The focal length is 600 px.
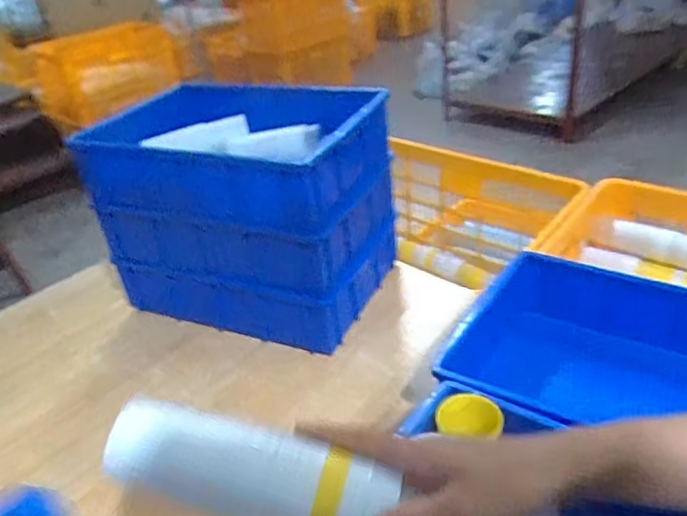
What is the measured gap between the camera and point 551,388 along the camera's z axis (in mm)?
760

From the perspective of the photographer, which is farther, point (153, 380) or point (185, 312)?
point (185, 312)

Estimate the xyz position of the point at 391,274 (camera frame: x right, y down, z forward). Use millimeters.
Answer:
(82, 29, 1020)

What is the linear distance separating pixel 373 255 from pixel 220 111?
1.092 ft

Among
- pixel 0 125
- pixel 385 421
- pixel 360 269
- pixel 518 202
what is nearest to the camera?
pixel 385 421

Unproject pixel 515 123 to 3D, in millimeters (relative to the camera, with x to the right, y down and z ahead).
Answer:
(769, -600, 2677)

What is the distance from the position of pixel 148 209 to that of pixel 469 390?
47.9 cm

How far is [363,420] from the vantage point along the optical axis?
30.27 inches

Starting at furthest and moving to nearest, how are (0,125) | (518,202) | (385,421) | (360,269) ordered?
1. (0,125)
2. (518,202)
3. (360,269)
4. (385,421)

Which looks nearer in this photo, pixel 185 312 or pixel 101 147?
pixel 101 147

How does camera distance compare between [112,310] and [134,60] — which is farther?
[134,60]

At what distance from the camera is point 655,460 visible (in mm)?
345

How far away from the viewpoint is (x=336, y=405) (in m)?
0.787

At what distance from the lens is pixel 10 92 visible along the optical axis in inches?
98.69

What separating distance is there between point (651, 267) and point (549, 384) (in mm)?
439

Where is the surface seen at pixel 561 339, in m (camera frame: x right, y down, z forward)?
(0.278, 0.105, 0.766)

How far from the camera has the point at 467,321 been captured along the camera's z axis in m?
0.788

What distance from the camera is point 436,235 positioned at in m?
1.589

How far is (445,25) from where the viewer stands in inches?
105.57

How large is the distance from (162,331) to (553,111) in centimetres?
225.7

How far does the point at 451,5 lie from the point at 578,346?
2.109m

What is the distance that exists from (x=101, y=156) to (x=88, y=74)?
72.55 inches

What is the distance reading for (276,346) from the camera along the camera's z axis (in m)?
0.851
